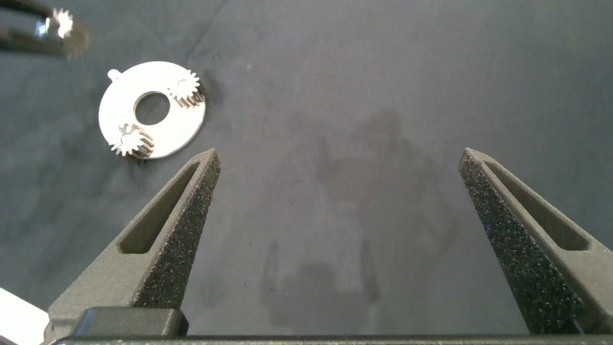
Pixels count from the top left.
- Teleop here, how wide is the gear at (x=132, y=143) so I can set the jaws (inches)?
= 1.4
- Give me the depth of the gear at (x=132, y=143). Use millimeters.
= 397
